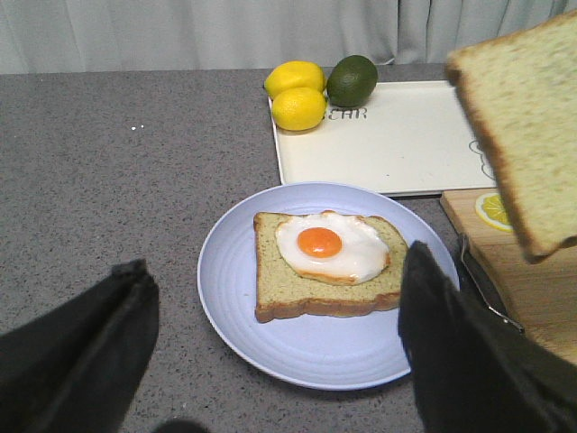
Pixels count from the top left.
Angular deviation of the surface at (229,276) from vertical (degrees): 69
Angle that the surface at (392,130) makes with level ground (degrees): 0
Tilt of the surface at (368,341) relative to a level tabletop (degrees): 1
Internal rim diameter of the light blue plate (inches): 8.3
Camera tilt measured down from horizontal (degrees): 43
